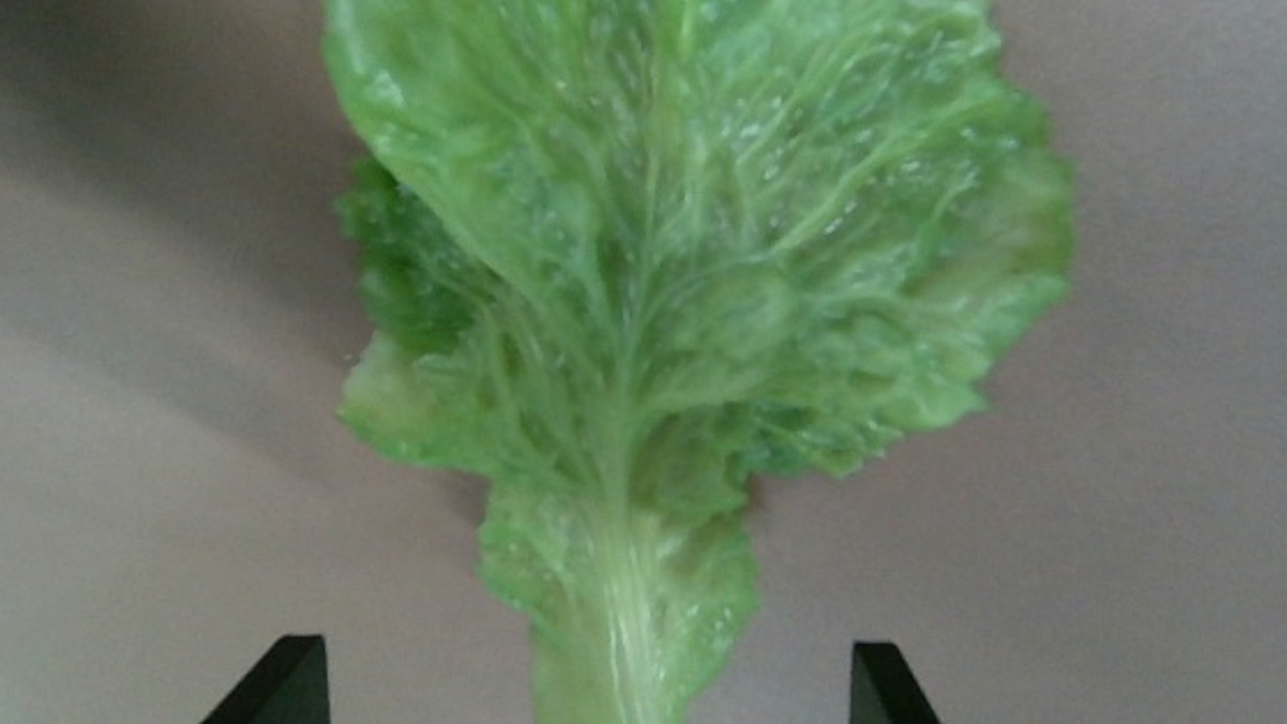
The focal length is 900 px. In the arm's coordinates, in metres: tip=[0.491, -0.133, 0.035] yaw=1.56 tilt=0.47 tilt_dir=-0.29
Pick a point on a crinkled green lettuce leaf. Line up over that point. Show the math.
Crinkled green lettuce leaf: at (704, 206)
Spot straight below the gripper: (597, 660)
Offset right in the image ≈ 0.016 m
Offset up in the image ≈ 0.084 m
Image right, in the arm's axes = (cos(yaw), sin(yaw)) = (cos(1.56), sin(1.56)) = (0.011, 1.000)
Image up, in the arm's axes = (-sin(yaw), cos(yaw)) = (-1.000, 0.011)
Move = offset right × image right + offset up × image up = 0.016 × (0.011, 1.000) + 0.084 × (-1.000, 0.011) = (-0.084, 0.017) m
Goal = tip + move = (0.491, -0.133) + (-0.084, 0.017) = (0.407, -0.116) m
Length of the move = √((-0.084)² + 0.017²) = 0.086 m
Lined up already (within 0.02 m)? 0.086 ≥ 0.02, so no
